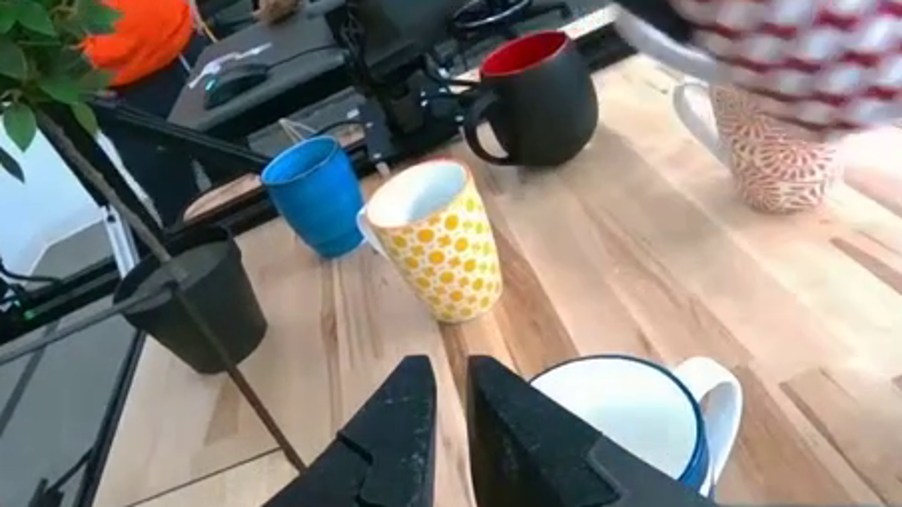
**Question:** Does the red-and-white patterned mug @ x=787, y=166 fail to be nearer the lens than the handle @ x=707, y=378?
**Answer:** yes

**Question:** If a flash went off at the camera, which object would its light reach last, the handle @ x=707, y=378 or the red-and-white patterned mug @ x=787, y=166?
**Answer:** the red-and-white patterned mug

